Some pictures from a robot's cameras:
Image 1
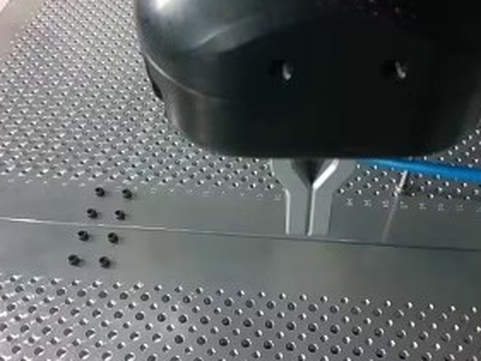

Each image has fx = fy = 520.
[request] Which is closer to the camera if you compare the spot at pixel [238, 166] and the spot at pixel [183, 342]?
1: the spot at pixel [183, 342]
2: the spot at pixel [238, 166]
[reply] 1
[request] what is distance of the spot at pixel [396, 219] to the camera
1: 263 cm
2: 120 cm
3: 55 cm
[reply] 3
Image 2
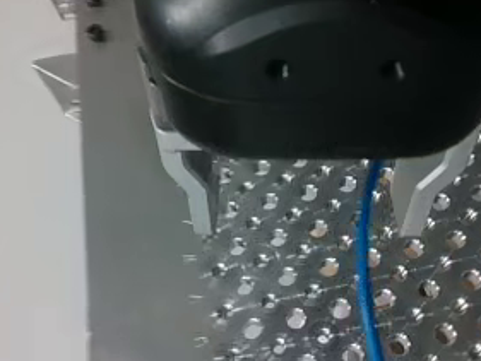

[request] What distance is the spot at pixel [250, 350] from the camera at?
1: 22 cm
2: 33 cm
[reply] 1
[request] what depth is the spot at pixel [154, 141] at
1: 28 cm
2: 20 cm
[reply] 1
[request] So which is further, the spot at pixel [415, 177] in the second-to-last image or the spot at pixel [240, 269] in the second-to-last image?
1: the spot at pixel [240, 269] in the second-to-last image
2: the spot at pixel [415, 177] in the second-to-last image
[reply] 2
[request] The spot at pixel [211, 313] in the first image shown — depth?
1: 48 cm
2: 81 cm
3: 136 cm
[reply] 1
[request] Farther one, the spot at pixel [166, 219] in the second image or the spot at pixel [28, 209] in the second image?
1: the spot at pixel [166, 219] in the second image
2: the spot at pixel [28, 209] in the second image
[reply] 2
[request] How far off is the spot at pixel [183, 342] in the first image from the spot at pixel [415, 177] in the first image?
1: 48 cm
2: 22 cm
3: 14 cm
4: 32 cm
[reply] 4
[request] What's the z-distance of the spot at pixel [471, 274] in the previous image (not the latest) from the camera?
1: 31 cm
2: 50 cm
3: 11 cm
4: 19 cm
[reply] 2
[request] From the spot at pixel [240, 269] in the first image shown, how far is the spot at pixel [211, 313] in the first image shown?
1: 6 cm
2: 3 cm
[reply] 1
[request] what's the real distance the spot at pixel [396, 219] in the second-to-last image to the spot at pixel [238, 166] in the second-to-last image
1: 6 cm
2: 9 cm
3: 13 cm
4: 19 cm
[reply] 4
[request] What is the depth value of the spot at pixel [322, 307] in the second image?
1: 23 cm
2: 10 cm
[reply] 1
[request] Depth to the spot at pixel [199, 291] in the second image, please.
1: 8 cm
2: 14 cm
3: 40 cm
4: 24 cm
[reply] 4
